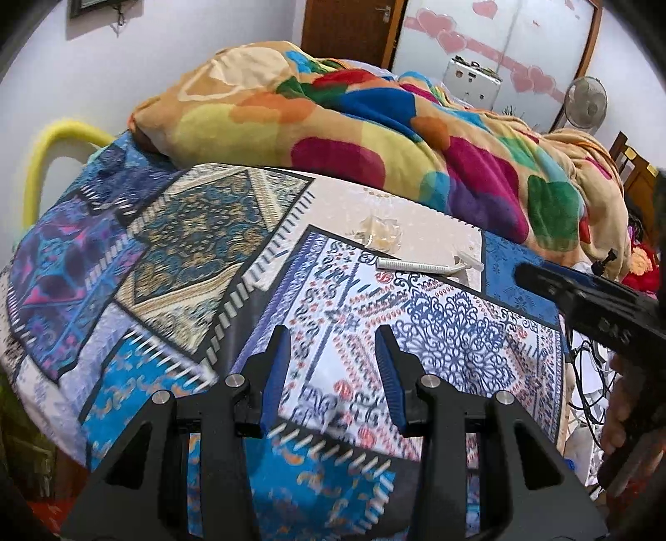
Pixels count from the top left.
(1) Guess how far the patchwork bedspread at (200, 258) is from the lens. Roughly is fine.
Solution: About 9 inches.
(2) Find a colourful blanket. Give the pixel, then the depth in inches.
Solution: (374, 124), 14 inches
